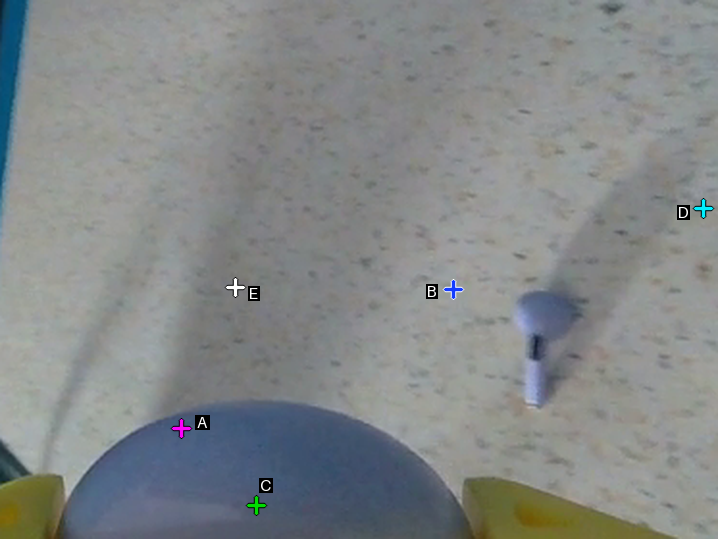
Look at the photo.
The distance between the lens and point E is 33.2 cm.
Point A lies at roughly 7.8 cm from the camera.
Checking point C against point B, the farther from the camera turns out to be point B.
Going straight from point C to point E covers 26.5 cm.
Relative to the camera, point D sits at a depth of 20.0 cm.
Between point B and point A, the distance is 18.0 cm.
